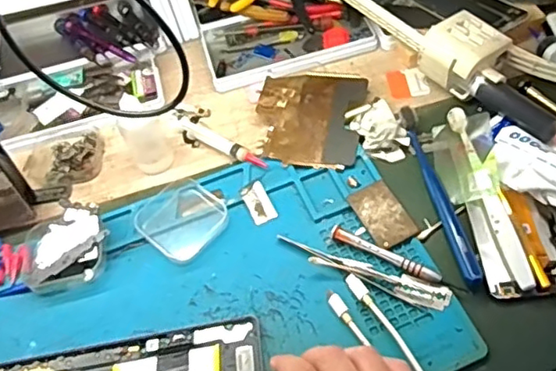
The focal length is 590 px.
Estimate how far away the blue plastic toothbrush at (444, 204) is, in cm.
50.4
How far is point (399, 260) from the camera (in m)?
0.46
